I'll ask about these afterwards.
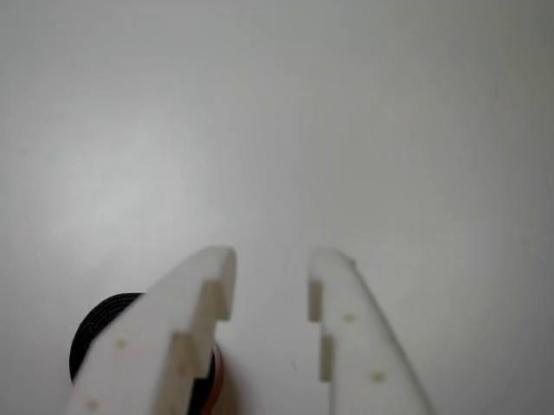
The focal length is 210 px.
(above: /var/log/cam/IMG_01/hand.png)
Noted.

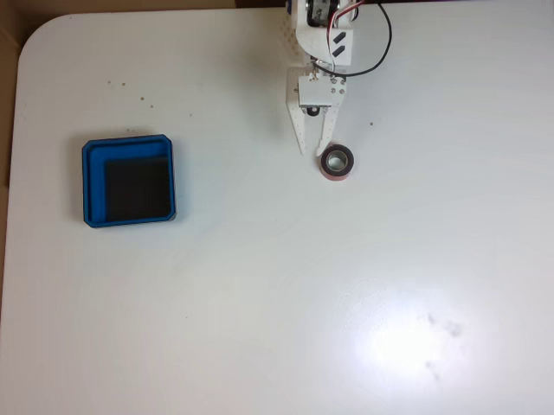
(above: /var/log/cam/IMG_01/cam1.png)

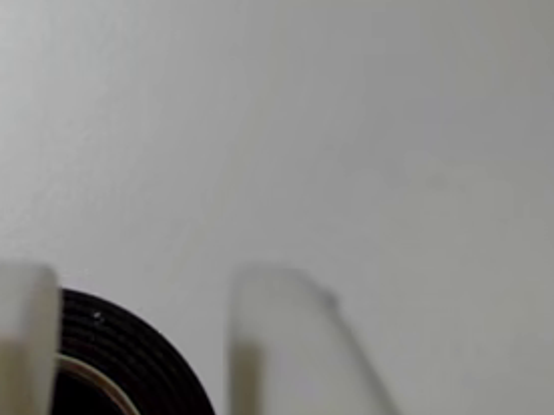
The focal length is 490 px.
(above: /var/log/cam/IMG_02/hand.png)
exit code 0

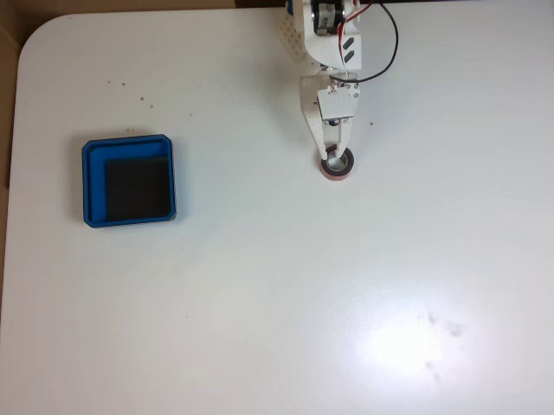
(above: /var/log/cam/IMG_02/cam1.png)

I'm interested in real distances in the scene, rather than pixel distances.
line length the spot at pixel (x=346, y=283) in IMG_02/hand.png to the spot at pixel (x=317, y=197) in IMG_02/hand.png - 3.7 cm
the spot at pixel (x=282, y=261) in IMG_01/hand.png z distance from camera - 23.7 cm
